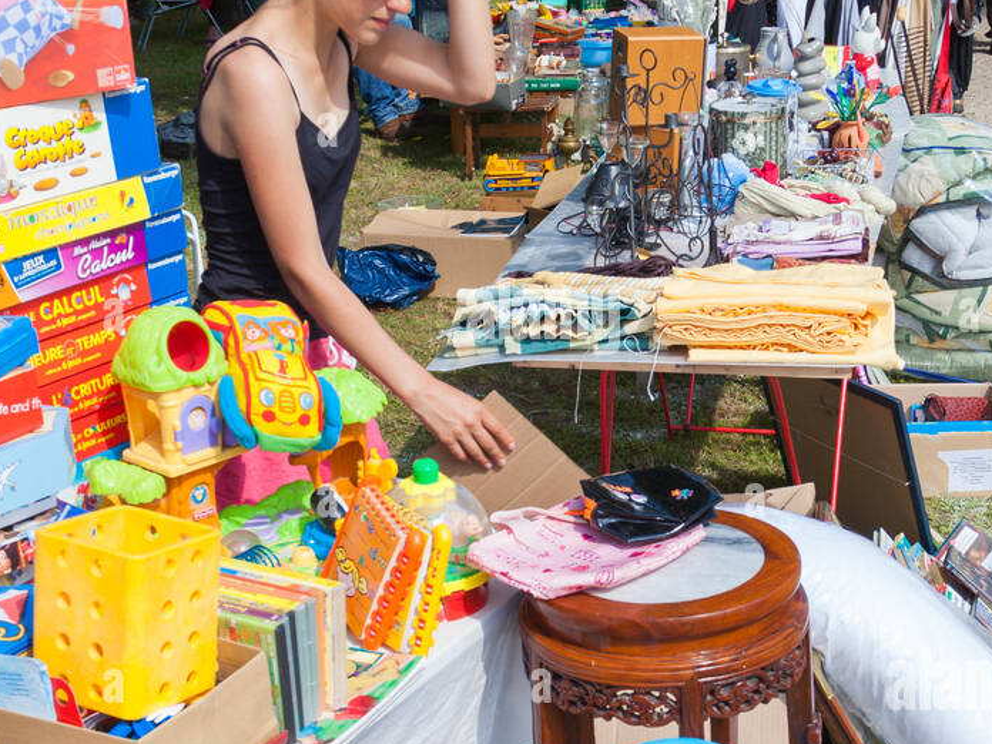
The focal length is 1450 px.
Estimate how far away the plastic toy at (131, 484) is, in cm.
198.7
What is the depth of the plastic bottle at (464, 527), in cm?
234.0
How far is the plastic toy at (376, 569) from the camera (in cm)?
216.6
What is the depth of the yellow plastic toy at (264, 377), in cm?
210.4
